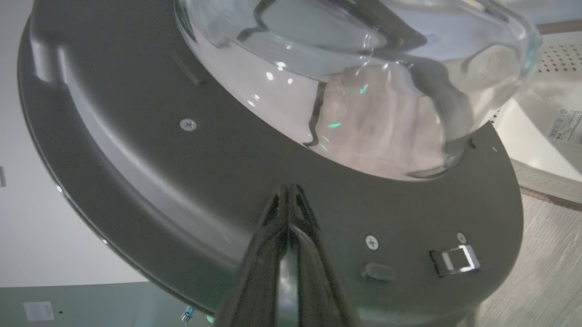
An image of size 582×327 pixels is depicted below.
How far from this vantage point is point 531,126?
1.414 ft

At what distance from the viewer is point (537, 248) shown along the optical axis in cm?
39.3

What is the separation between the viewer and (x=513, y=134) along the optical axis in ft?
1.50

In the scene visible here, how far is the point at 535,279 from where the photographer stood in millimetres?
385

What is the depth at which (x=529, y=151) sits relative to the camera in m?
0.42

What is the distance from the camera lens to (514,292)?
40.8 centimetres

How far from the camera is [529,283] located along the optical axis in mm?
390
